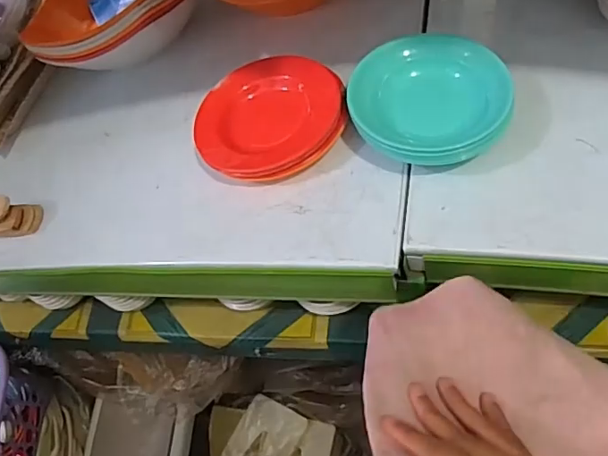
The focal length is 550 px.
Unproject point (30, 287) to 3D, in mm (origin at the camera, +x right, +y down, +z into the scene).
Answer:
(-351, 57, 637)

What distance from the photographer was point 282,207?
19.68 inches

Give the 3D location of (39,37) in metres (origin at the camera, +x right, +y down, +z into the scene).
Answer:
(-0.332, -0.248, 0.599)

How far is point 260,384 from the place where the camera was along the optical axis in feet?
2.766

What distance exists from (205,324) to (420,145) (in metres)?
0.307

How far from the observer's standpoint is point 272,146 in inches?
20.08

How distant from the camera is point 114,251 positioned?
0.523 m

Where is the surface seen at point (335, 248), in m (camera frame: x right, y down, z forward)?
(0.027, 0.017, 0.467)

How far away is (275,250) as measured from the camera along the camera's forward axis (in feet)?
1.574

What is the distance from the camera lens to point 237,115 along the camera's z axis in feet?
1.714

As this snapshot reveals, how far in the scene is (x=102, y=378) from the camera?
0.861 metres

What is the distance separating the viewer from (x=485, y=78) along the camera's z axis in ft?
1.495

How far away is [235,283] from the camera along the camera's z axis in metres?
0.506

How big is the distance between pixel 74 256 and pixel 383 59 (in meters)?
0.353
